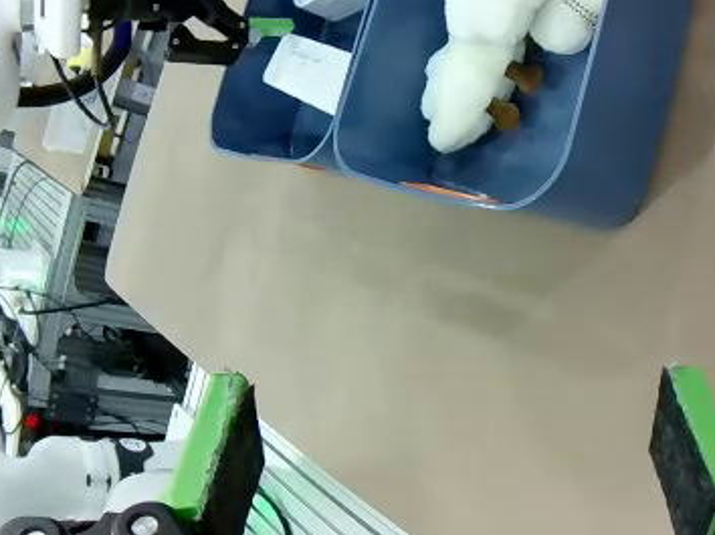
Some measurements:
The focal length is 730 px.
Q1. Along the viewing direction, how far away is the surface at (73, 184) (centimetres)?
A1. It's 172.2 cm away.

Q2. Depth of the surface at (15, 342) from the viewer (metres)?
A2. About 1.851 m.

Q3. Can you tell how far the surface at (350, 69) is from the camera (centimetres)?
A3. Depth: 48.4 cm.

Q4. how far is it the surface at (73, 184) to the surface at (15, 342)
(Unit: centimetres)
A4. They're about 48.6 cm apart.

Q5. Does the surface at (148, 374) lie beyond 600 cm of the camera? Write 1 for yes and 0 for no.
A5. 0

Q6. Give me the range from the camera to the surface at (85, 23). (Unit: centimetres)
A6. 51.3 cm.

